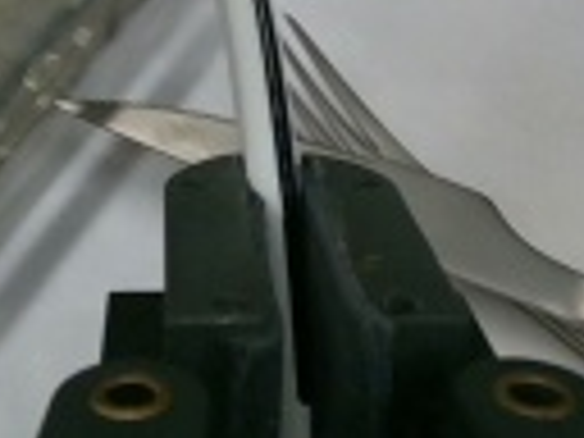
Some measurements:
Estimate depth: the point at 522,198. around 24.0 centimeters
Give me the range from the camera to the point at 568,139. around 24.7 centimeters
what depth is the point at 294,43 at around 25.0 centimeters
